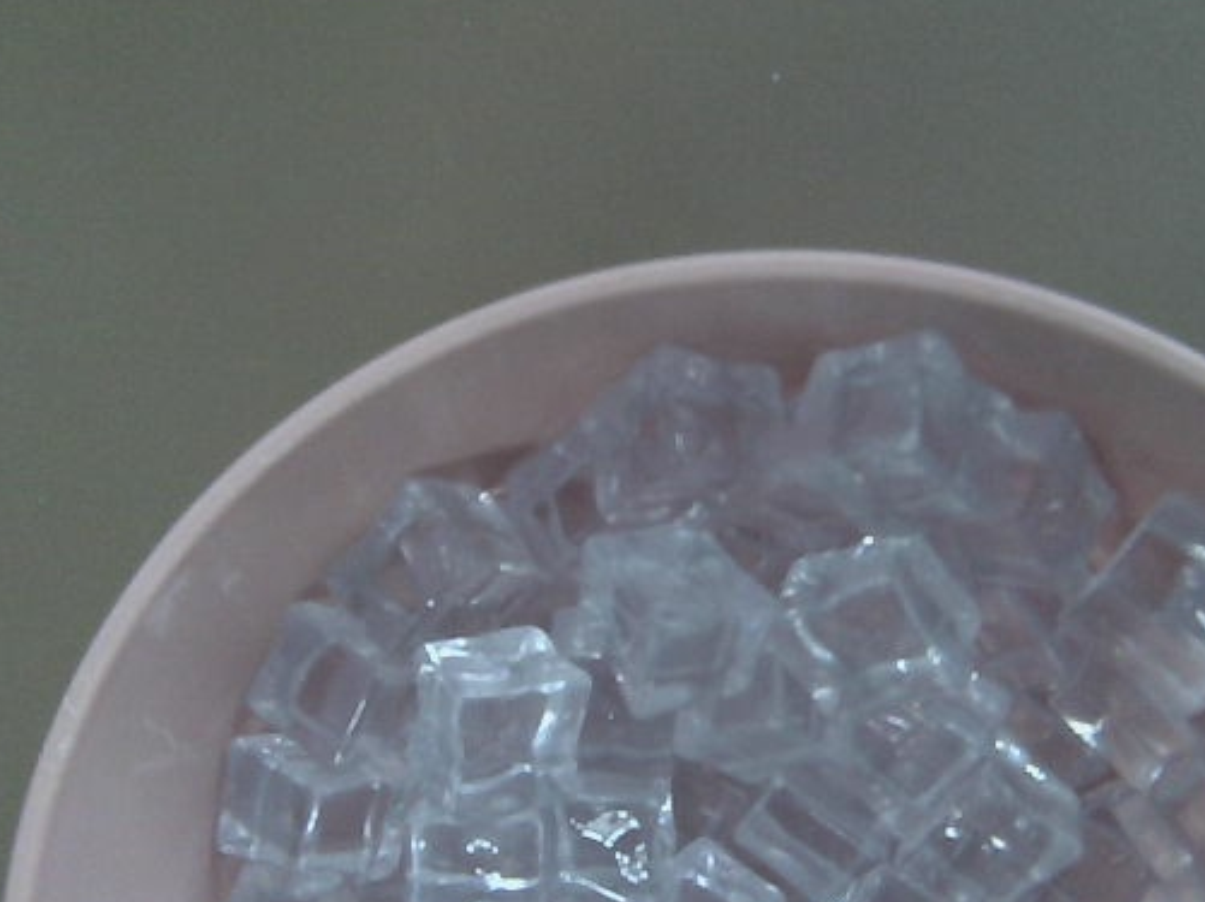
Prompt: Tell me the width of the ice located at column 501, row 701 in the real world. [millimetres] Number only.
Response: 26

